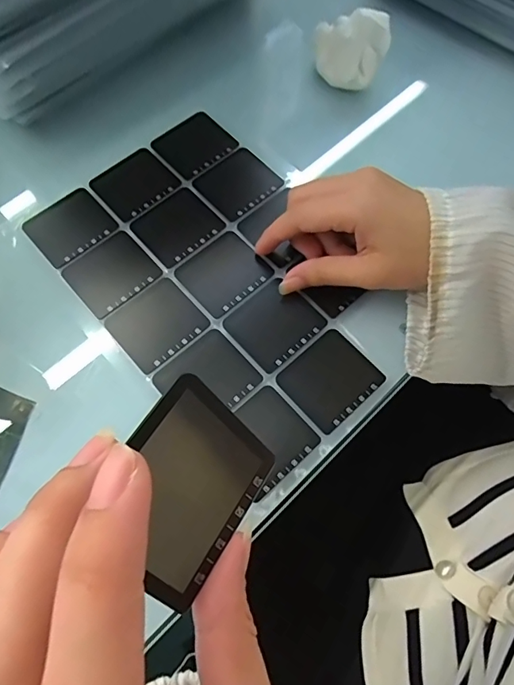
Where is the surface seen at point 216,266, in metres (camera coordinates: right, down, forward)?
(-0.029, -0.055, 0.325)

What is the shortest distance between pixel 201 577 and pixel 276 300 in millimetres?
203

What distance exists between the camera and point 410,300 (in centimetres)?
30.7

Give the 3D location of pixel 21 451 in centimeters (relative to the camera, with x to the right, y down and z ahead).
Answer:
(-14.5, 6.7, 27.9)

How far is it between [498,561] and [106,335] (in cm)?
30.5

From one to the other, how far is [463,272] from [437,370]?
0.062m

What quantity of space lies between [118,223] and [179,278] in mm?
67

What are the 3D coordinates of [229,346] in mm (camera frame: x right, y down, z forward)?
(-18, 2, 301)

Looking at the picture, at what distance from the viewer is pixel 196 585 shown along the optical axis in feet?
0.453

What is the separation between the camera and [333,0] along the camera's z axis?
52.1cm

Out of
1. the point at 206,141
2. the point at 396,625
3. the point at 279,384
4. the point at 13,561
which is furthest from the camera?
the point at 206,141

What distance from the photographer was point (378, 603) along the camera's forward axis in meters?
0.348

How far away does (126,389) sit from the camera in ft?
0.962

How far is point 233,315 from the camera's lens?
30.9cm

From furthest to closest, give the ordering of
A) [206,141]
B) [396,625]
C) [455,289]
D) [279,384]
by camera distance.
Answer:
[206,141]
[396,625]
[279,384]
[455,289]

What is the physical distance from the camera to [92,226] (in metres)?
0.335

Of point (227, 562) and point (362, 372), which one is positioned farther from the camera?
point (362, 372)

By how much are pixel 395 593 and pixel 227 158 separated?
356 millimetres

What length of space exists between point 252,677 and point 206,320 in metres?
0.215

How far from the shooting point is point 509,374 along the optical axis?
0.329 meters

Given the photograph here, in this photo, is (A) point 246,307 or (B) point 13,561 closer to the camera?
(B) point 13,561

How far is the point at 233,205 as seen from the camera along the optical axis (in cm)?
34.1

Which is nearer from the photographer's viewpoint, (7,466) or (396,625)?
(7,466)
